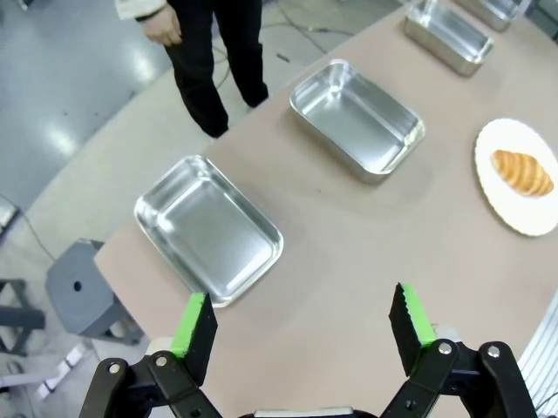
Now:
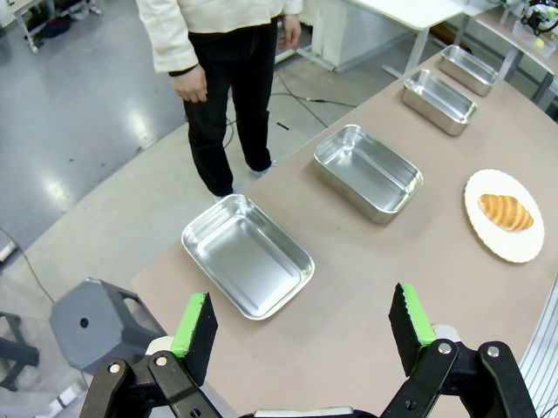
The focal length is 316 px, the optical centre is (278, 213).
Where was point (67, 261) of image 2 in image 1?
[66, 218]
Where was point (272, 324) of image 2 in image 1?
[241, 303]
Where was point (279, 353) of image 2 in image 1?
[248, 337]
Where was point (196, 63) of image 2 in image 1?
[164, 3]
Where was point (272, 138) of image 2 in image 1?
[269, 72]
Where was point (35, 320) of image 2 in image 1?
[39, 282]
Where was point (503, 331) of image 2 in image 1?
[509, 316]
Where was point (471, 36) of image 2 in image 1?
out of view
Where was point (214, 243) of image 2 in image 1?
[177, 211]
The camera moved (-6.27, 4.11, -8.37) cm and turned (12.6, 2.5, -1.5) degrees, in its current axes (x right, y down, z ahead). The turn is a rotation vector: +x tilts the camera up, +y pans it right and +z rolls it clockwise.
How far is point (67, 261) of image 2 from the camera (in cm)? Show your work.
Match in image 1: (66, 218)
Lens distortion: too large to triangulate
Depth ≈ 143.3 cm
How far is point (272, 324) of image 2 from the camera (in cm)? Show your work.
Match in image 1: (241, 303)
Lens distortion: small
Corrected for the turn = (241, 303) rotated by (-12.6, -2.5, 1.5) degrees = (219, 384)
Disparity in y = 384 - 324 = 60 px
Pixels from centre = 384 - 213 = 171 px
Depth = (focal length · move down - pixels from centre · move ahead) / disparity = (316 · 4.11 - 171 · (-8.37)) / 60 = (1298.76 - (-1431.27)) / 60 = 2730.03 / 60 = 45.5 cm
